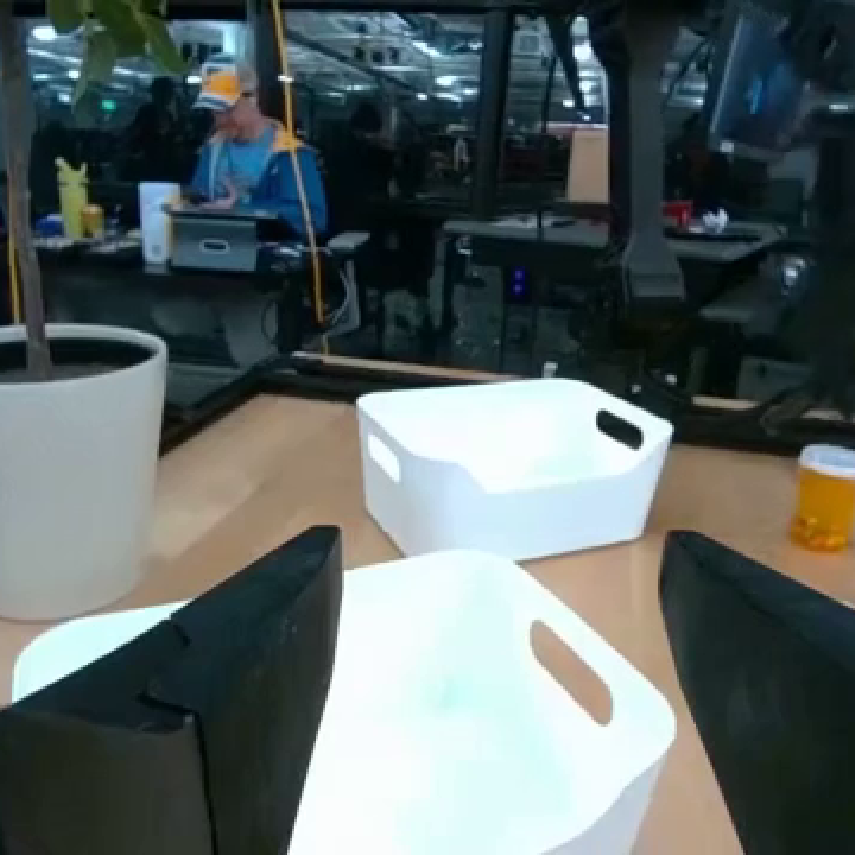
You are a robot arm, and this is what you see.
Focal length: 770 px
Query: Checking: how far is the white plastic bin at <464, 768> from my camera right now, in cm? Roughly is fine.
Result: Approx. 33 cm
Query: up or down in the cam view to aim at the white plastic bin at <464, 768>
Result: Down
